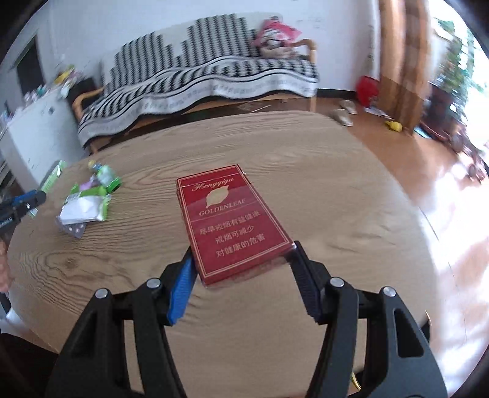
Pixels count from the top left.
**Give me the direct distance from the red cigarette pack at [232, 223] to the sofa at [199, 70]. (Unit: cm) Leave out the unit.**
115.0

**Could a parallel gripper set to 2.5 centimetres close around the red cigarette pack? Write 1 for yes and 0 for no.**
0

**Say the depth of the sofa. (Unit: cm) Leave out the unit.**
90.4

